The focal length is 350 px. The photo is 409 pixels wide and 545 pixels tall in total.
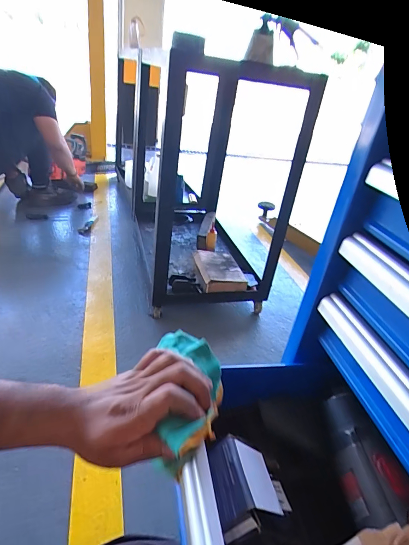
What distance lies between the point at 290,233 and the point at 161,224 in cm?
136.0

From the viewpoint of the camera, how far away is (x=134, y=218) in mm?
2103

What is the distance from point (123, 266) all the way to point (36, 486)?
1037 millimetres

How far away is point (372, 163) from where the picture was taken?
0.352 m

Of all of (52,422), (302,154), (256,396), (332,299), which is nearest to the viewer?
(52,422)

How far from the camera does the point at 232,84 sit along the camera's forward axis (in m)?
1.795

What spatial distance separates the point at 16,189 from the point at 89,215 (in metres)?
0.500

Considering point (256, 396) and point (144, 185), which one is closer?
point (256, 396)

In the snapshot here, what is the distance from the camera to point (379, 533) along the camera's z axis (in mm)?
301

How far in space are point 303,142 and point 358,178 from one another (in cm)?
86.0

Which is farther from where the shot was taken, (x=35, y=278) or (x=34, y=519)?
(x=35, y=278)

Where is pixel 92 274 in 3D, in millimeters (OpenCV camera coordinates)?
(-503, 9, 1560)

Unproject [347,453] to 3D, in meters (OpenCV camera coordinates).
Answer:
(0.159, 0.201, 0.384)

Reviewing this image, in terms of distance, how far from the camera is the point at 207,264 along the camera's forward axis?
4.897ft

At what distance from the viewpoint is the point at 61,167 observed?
2359 millimetres

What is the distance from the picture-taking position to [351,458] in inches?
14.93

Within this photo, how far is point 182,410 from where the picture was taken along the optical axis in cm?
30.9

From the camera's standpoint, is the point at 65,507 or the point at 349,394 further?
the point at 65,507

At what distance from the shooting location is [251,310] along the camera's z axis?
4.823 feet

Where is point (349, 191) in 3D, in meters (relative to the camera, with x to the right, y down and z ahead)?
(0.156, -0.087, 0.374)

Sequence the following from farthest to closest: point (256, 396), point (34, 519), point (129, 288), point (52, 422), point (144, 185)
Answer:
point (144, 185)
point (129, 288)
point (34, 519)
point (256, 396)
point (52, 422)

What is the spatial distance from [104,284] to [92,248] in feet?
1.086

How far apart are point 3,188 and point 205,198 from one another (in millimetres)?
1273
